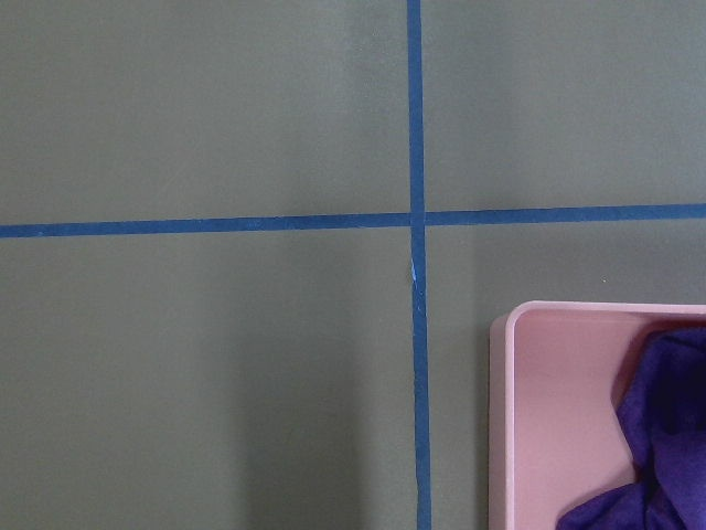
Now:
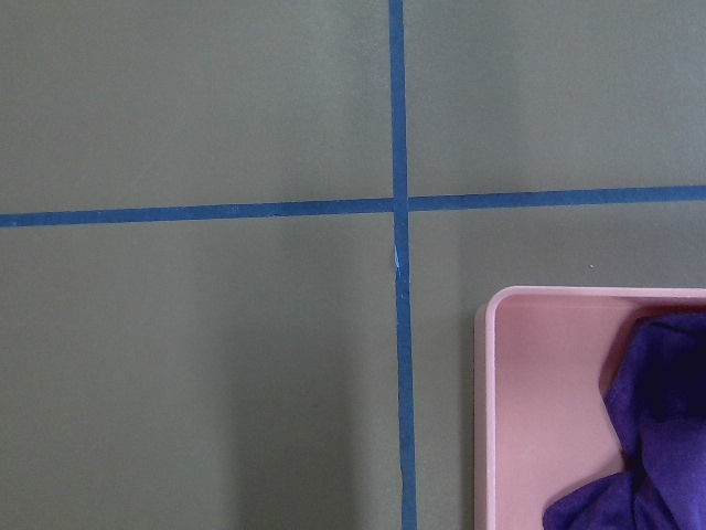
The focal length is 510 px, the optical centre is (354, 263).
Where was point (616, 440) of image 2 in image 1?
[627, 451]
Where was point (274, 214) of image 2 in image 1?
[294, 227]
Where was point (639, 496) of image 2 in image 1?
[651, 506]
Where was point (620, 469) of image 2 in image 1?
[632, 480]
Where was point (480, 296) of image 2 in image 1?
[495, 309]
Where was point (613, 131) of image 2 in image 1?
[625, 150]
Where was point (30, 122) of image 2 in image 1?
[57, 135]
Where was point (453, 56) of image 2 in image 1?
[470, 76]
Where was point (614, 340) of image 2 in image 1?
[626, 354]
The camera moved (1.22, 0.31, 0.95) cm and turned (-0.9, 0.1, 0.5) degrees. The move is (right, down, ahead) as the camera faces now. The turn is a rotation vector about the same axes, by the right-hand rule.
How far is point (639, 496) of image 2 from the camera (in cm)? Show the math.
Same point in image 1: (651, 506)
Lens distortion: small
Without the rotation = (651, 506) rotated by (0.9, -0.1, -0.5) degrees = (650, 493)
Shift in x = 650 - 639 = 11 px
Pixels from centre = 650 - 354 = 296 px
Depth = (focal length · move right - pixels from centre · move ahead) / shift = (510 · 1.22 - 296 · 0.95) / 11 = (622.2 - 281.2) / 11 = 341 / 11 = 31.0 cm
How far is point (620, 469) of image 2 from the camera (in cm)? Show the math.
Same point in image 1: (632, 480)
Lens distortion: small
Without the rotation = (632, 480) rotated by (0.9, -0.1, -0.5) degrees = (631, 468)
Shift in x = 631 - 620 = 11 px
Pixels from centre = 631 - 354 = 277 px
Depth = (focal length · move right - pixels from centre · move ahead) / shift = (510 · 1.22 - 277 · 0.95) / 11 = (622.2 - 263.15) / 11 = 359.05 / 11 = 32.6 cm
